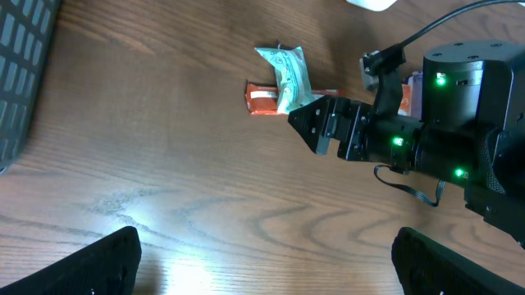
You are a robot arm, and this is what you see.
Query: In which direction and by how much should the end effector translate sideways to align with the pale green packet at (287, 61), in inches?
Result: Maybe 1.3in right.
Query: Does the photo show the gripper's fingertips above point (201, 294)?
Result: Yes.
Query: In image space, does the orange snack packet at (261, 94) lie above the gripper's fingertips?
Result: Yes.
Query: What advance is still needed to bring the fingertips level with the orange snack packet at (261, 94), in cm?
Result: About 32.7cm, forward only.
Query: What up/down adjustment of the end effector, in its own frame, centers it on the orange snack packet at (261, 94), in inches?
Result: Move the gripper 1.3in down.
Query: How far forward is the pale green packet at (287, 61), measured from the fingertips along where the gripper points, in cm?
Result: The pale green packet at (287, 61) is 33.0cm ahead.
